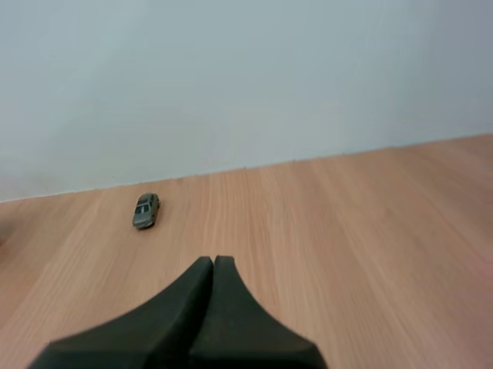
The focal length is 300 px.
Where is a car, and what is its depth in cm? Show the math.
Pixel: (148, 205)
Edge pixels: (136, 208), (157, 214)
Size in pixels = sqrt((157 - 136)**2 + (214 - 208)**2) = 22 px
True size ~ 2.8 cm
Distance = focal length * true size / size in pixels = 300 * 2.8 / 22 = 38.2 cm
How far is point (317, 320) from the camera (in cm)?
24.6
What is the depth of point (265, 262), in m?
0.312
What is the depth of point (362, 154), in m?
0.486
